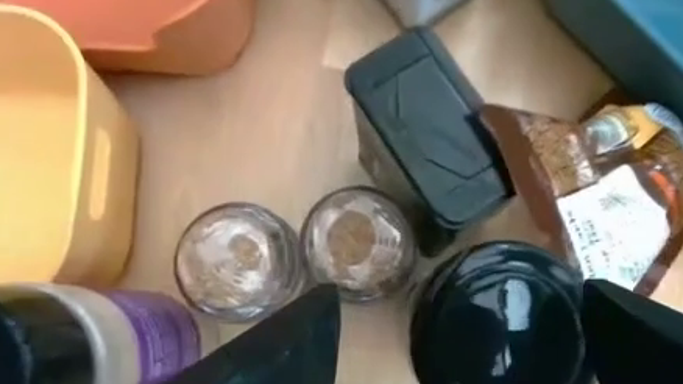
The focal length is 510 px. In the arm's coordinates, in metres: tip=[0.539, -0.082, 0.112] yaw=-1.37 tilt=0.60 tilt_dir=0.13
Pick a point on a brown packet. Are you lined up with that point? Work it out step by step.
Brown packet: pixel (559, 156)
Going straight down, the gripper lands at: (450, 314)
Error right in the picture: about 0.037 m
Error up in the picture: about 0.049 m
Picture right, in the arm's axes = (cos(yaw), sin(yaw)) = (cos(-1.37), sin(-1.37)) = (0.199, -0.980)
Picture up, in the arm's axes = (-sin(yaw), cos(yaw)) = (0.980, 0.199)
Move = error right * picture right + error up * picture up = 0.037 * (0.199, -0.980) + 0.049 * (0.980, 0.199) = (0.055, -0.027) m
Goal = tip + move = (0.539, -0.082) + (0.055, -0.027) = (0.594, -0.109) m
Distance to move = sqrt(0.055^2 + (-0.027)^2) = 0.061 m
Lined up (within 0.02 m)? 0.061 >= 0.02, so no
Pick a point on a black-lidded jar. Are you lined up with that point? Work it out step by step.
Black-lidded jar: pixel (504, 373)
Going straight down, the gripper lands at: (450, 314)
Error right in the picture: about 0.012 m
Error up in the picture: about -0.014 m
Picture right, in the arm's axes = (cos(yaw), sin(yaw)) = (cos(-1.37), sin(-1.37)) = (0.199, -0.980)
Picture up, in the arm's axes = (-sin(yaw), cos(yaw)) = (0.980, 0.199)
Move = error right * picture right + error up * picture up = 0.012 * (0.199, -0.980) + (-0.014) * (0.980, 0.199) = (-0.011, -0.015) m
Goal = tip + move = (0.539, -0.082) + (-0.011, -0.015) = (0.528, -0.097) m
Distance to move = sqrt((-0.011)^2 + (-0.015)^2) = 0.019 m
Lined up (within 0.02 m)? 0.019 < 0.02, so yes
